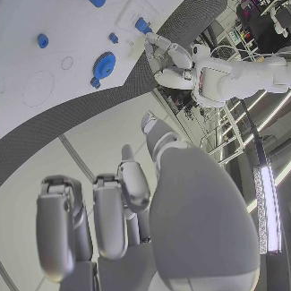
[INFO] the point at (113, 156) depth estimate (metres): 1.18
[INFO] proximity winner the point at (103, 75) vs the point at (59, 98): point at (59, 98)
[INFO] depth reading for the gear near (104, 64) (metres): 0.26
